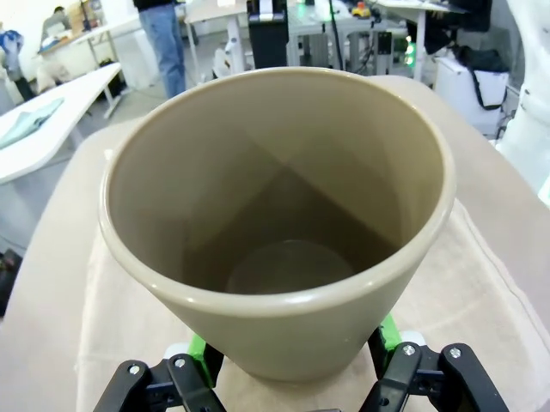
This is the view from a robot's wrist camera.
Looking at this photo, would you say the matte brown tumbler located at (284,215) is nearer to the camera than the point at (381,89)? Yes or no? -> no
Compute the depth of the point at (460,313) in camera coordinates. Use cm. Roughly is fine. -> 18 cm
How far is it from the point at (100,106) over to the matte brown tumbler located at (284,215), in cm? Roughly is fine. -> 370 cm
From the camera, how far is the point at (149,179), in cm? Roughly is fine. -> 10 cm
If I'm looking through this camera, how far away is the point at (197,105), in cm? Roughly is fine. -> 11 cm
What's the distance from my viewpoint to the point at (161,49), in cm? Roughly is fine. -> 194 cm
